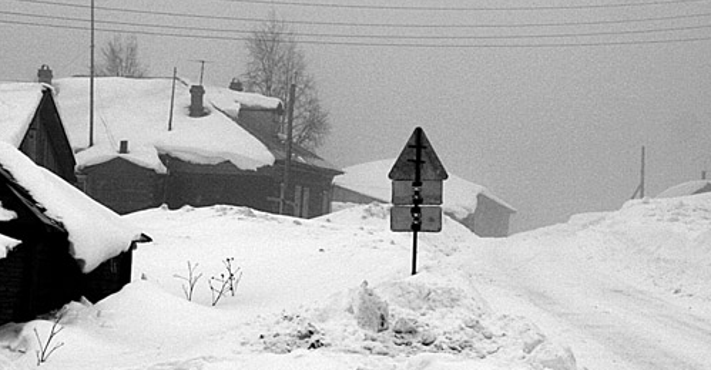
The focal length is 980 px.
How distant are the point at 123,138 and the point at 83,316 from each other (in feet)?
131

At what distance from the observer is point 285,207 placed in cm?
5687

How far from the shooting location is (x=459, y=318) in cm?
1460

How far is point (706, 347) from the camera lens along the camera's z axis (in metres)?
15.3

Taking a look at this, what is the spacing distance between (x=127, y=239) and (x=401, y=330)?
8896 millimetres

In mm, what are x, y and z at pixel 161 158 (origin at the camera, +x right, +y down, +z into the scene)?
(-10661, -1444, 53028)

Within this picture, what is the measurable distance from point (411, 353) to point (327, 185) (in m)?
52.1

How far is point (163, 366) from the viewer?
10.8 m

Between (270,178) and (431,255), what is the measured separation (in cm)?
2816

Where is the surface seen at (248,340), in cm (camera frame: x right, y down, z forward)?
(-158, 228, 1411)

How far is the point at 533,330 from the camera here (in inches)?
573

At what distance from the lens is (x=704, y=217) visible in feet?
123

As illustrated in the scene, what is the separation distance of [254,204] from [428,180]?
127ft

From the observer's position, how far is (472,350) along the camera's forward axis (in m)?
12.8

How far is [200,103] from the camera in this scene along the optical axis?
60900mm

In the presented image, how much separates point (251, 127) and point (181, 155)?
14163 millimetres

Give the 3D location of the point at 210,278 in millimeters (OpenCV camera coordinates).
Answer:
(-3442, 2195, 22710)

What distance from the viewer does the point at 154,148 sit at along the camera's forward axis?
173ft
